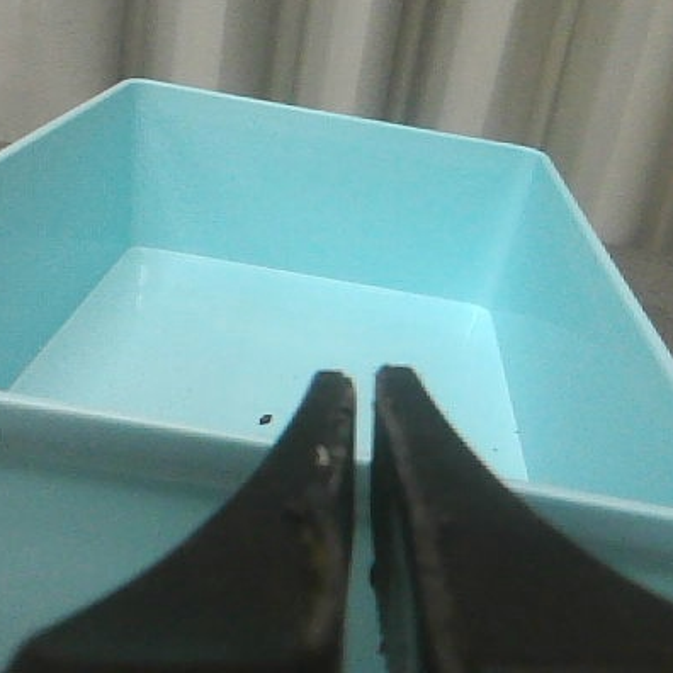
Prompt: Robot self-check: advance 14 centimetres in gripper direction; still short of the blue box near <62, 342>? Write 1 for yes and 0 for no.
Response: 1

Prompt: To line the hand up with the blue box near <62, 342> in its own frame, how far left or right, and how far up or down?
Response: Left by 13.5 centimetres and down by 11.1 centimetres

